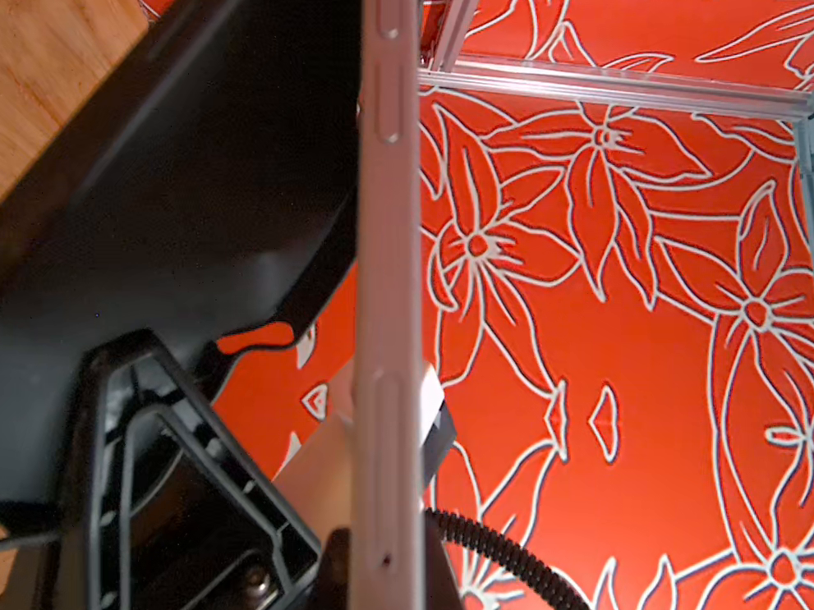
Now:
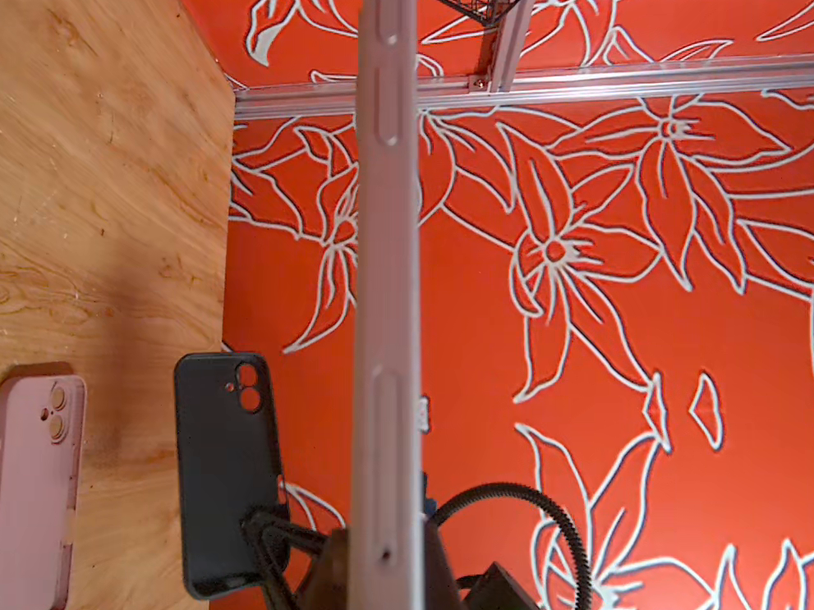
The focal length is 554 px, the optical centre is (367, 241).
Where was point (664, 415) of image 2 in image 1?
[565, 424]
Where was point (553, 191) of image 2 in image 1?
[482, 184]
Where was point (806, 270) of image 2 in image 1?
[711, 294]
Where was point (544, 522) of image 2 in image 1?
hidden
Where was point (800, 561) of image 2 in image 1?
[674, 577]
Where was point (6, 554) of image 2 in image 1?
out of view
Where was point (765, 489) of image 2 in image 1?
[649, 505]
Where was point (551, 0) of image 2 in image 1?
out of view
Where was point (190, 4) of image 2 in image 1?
out of view
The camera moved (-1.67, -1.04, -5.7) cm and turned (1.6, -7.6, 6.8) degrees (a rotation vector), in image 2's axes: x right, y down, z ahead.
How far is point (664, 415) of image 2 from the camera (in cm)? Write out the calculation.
Match in image 1: (565, 424)
Lens distortion: small, but non-square pixels can throw off triangulation
Estimated depth ~ 70.7 cm
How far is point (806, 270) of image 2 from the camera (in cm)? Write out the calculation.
Match in image 1: (711, 294)
Lens distortion: small
Corrected for the turn = (711, 294) rotated by (-1.6, 7.6, -6.8) degrees = (829, 266)
Disparity in x = 829 - 806 = 23 px
Pixels from centre = 829 - 367 = 462 px
Depth = (focal length * move right - pixels from centre * move ahead) / disparity = (554 * (-1.67) - 462 * (-5.7)) / 23 = (-925.18 - (-2633.4)) / 23 = 1708.22 / 23 = 74.3 cm
